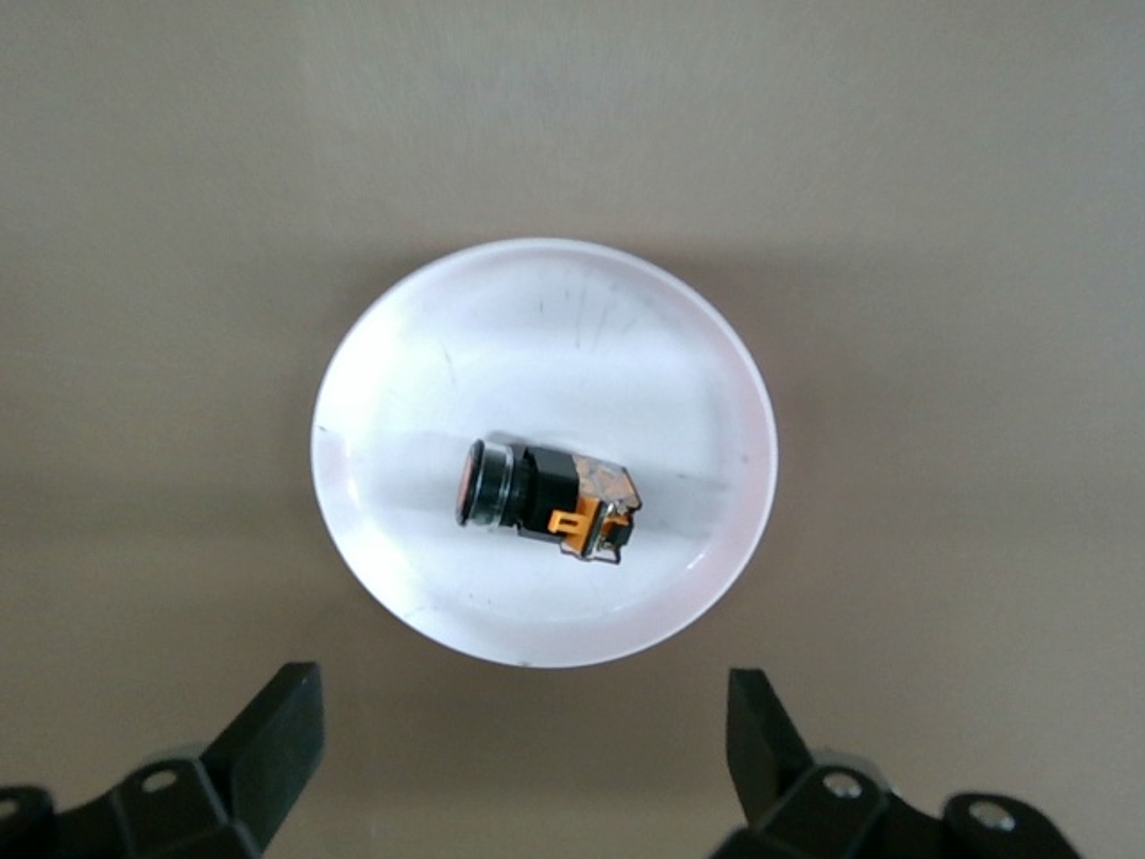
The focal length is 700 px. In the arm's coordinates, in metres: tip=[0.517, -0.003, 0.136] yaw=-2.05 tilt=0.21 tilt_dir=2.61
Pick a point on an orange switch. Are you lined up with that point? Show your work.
Orange switch: pixel (542, 494)
Spot straight below the gripper: (548, 504)
Error right in the picture ≈ -0.002 m
Error up in the picture ≈ 0.004 m
Picture right, in the arm's axes = (cos(yaw), sin(yaw)) = (cos(-2.05), sin(-2.05)) = (-0.461, -0.887)
Picture up, in the arm's axes = (-sin(yaw), cos(yaw)) = (0.887, -0.461)
Move = error right × picture right + error up × picture up = -0.002 × (-0.461, -0.887) + 0.004 × (0.887, -0.461) = (0.004, 0.000) m
New position = tip + move = (0.517, -0.003) + (0.004, 0.000) = (0.521, -0.003) m
Length of the move = √(0.004² + 0.000²) = 0.004 m
Lined up (within 0.02 m)? 0.004 < 0.02, so yes
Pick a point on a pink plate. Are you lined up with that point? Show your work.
Pink plate: pixel (698, 376)
Spot straight below the gripper: (548, 504)
Error right in the picture ≈ 0.060 m
Error up in the picture ≈ 0.041 m
Picture right, in the arm's axes = (cos(yaw), sin(yaw)) = (cos(-2.05), sin(-2.05)) = (-0.461, -0.887)
Picture up, in the arm's axes = (-sin(yaw), cos(yaw)) = (0.887, -0.461)
Move = error right × picture right + error up × picture up = 0.060 × (-0.461, -0.887) + 0.041 × (0.887, -0.461) = (0.009, -0.072) m
New position = tip + move = (0.517, -0.003) + (0.009, -0.072) = (0.526, -0.075) m
Length of the move = √(0.009² + (-0.072)²) = 0.073 m
Lined up (within 0.02 m)? 0.073 ≥ 0.02, so no
